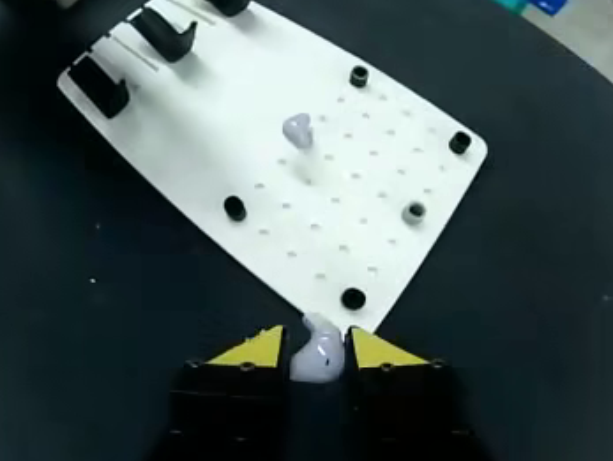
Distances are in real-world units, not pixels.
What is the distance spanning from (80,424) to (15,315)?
0.281 ft

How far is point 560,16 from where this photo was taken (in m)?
1.378

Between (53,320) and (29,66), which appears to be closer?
(53,320)

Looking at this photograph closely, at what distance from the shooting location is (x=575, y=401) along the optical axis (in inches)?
7.17

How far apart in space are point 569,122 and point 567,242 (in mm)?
110

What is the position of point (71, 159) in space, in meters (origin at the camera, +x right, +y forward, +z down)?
(-0.169, 0.225, -0.046)

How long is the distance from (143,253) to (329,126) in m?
0.139

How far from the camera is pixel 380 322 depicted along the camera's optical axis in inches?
7.83

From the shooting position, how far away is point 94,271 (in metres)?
0.205

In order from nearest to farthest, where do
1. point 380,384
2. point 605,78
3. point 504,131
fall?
point 380,384, point 504,131, point 605,78

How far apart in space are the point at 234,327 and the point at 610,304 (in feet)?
0.846

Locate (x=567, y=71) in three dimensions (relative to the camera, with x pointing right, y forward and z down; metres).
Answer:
(0.248, 0.265, -0.144)

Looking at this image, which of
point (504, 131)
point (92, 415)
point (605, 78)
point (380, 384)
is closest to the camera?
point (380, 384)

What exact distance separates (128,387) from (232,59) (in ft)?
0.746

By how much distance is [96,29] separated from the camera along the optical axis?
0.263 m

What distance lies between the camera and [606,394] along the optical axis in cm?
18.2

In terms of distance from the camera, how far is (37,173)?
0.222m

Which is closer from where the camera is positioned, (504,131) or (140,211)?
(140,211)

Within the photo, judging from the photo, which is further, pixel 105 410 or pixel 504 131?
pixel 504 131

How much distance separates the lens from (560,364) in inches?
7.50

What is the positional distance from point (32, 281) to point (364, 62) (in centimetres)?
27.8

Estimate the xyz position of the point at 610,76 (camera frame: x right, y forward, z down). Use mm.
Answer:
(1506, 1267, -712)

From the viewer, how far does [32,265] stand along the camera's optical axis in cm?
20.3
